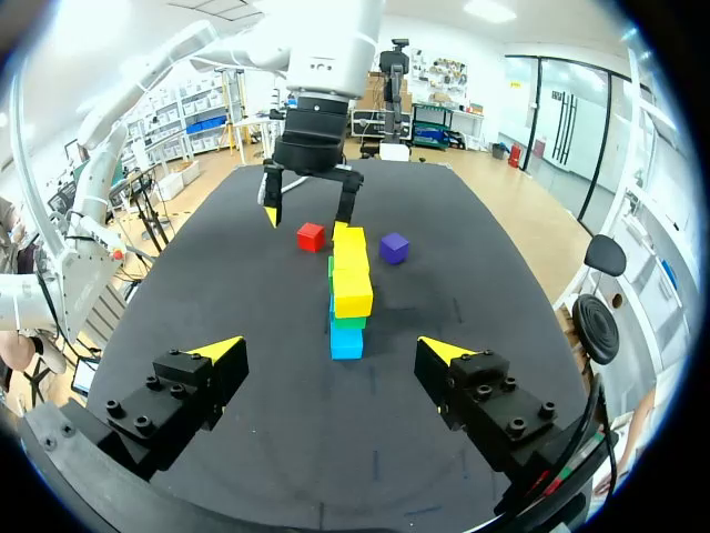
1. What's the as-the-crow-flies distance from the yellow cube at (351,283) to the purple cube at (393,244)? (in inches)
About 6.0 in, straight-line.
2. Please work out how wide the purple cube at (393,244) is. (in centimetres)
4.0 cm or so.
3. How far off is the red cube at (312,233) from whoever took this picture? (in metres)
It's 0.341 m away.
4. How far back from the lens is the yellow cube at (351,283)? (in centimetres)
About 18.9 cm from the camera.
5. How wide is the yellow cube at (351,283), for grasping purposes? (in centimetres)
Probably around 2.9 cm.
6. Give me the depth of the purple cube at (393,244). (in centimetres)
Looks like 32.0 cm.
